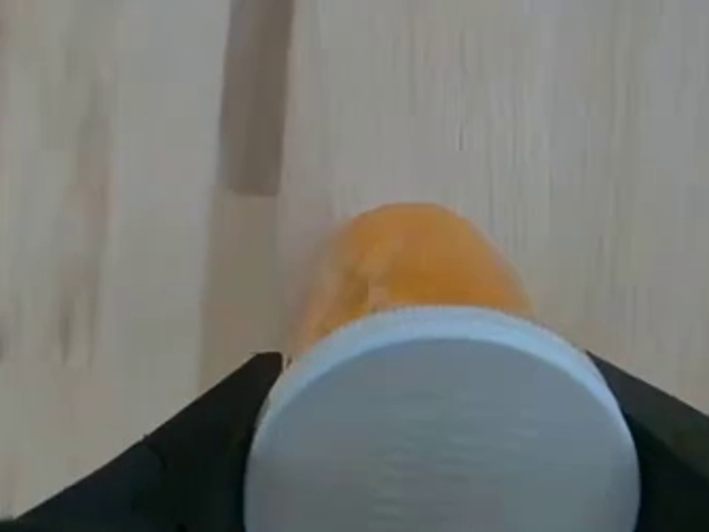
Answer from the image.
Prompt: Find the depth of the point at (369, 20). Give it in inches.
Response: Roughly 6.0 inches from the viewpoint.

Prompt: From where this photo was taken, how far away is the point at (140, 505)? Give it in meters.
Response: It's roughly 0.061 meters from the lens.

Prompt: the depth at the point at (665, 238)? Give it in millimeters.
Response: 161 millimeters or so.

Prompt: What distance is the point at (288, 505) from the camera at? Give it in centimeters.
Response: It's roughly 7.8 centimeters from the lens.

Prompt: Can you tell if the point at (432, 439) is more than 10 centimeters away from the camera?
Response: No

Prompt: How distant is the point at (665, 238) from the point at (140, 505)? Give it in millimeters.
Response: Looks like 139 millimeters.

